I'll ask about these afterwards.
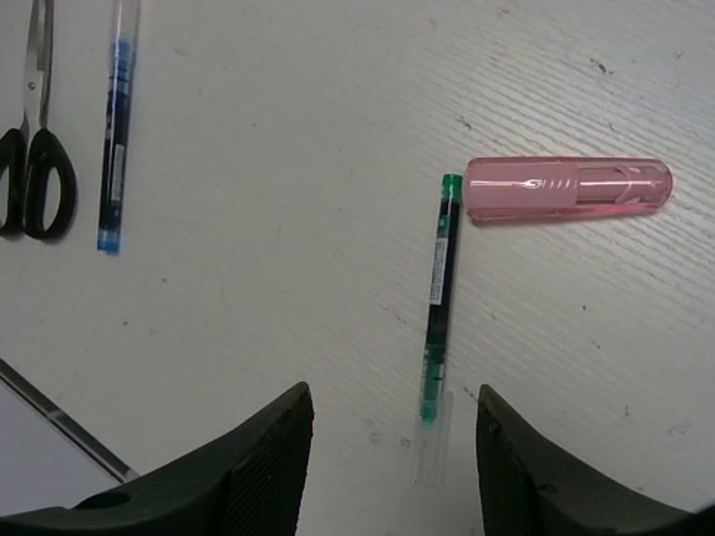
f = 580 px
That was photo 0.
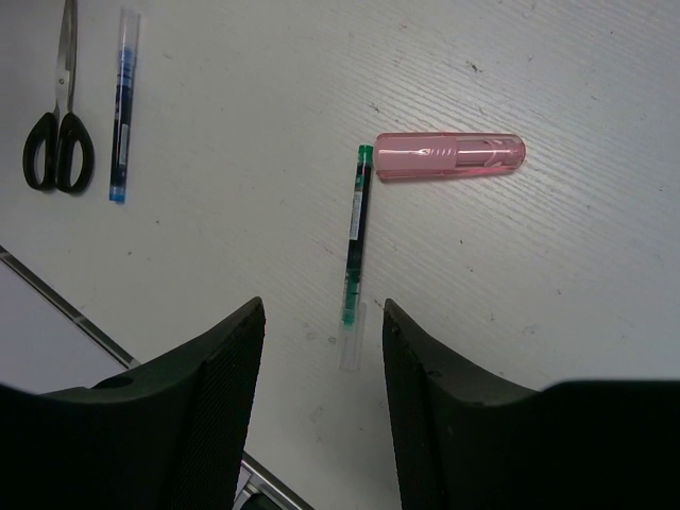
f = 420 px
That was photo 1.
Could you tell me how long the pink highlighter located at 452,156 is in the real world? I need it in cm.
8.5 cm
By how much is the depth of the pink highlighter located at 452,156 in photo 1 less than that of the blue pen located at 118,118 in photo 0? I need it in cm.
7.2 cm
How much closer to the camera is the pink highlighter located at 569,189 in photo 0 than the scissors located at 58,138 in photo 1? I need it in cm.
8.4 cm
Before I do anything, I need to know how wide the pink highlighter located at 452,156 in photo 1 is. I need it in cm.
2.6 cm
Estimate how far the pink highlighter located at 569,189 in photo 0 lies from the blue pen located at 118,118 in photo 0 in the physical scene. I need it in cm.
24.2 cm
